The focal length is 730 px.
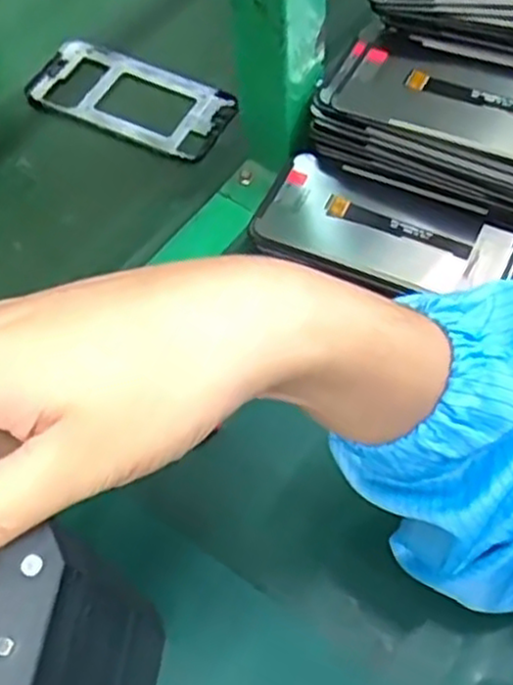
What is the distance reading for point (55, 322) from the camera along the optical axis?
217 mm

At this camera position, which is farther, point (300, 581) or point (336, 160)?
point (336, 160)

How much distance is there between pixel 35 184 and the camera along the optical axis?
0.56 m

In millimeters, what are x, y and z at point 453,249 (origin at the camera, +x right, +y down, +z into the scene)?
(120, -57, 438)

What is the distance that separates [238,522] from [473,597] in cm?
13.6

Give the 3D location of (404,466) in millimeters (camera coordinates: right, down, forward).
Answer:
(59, 49, 285)

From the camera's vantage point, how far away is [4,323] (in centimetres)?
21.9

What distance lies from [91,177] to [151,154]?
4.8 centimetres

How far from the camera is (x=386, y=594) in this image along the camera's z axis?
39.3 centimetres

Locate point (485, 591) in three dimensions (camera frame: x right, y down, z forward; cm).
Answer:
(11.0, 12.0, 34.2)

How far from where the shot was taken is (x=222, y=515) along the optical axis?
41.7 centimetres

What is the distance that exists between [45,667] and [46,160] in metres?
0.43

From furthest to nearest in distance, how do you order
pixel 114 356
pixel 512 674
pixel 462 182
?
pixel 462 182 > pixel 512 674 > pixel 114 356

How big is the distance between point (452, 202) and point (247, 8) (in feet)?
0.56

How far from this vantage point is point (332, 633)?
38.5 cm

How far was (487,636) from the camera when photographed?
381 mm

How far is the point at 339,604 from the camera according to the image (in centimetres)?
39.1

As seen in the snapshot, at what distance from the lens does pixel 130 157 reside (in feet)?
1.84

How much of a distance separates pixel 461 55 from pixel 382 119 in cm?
7.5

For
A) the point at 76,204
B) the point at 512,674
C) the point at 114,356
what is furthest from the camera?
the point at 76,204

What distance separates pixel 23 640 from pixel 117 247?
1.169 ft

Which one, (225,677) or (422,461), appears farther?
(225,677)

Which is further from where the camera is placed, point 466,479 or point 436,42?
point 436,42
